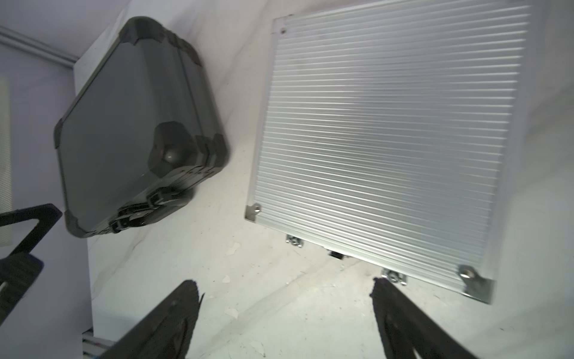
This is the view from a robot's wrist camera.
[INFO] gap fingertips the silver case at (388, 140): 139 millimeters
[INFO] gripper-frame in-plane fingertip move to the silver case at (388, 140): right: 87 millimeters; up: 38 millimeters
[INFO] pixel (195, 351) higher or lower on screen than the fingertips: lower
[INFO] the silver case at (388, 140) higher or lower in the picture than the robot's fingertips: higher
